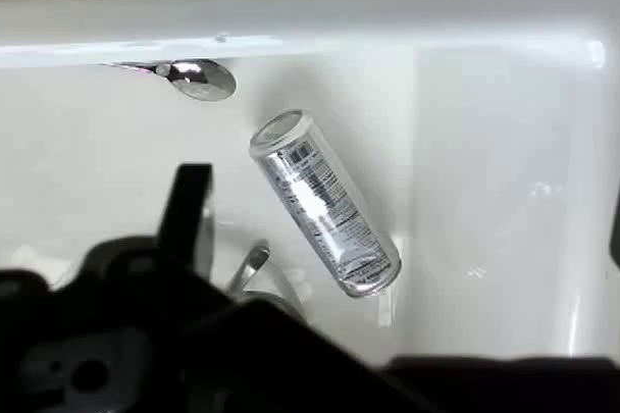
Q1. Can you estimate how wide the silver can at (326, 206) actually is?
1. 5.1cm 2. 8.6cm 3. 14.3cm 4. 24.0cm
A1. 1

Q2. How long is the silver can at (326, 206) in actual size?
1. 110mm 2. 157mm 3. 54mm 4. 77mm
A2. 2

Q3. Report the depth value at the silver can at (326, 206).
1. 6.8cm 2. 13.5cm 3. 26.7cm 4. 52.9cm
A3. 4

